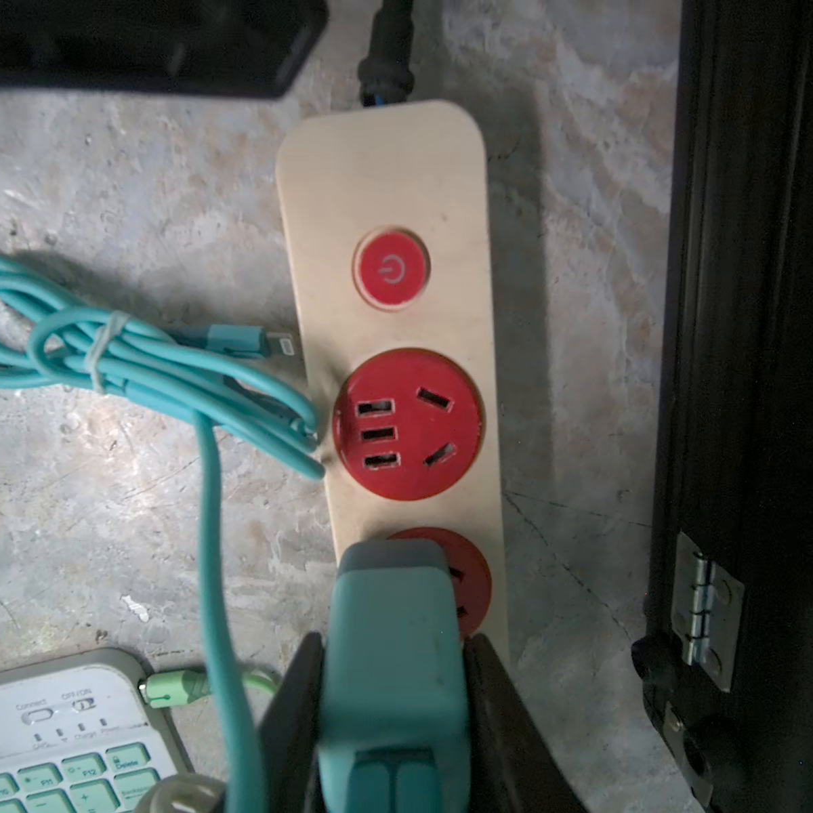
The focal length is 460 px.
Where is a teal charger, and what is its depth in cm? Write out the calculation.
Location: (394, 698)
Endpoints: (322, 676), (464, 676)
Apparent size = 464 − 322 = 142 px
True size ≈ 2.5 cm
Depth = focal length × true size / apparent size = 460 × 2.5 / 142 = 8.1 cm
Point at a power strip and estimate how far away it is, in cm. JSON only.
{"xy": [381, 173], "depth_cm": 10.0}
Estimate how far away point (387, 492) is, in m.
0.116
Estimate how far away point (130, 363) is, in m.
0.109
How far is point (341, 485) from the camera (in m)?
0.117
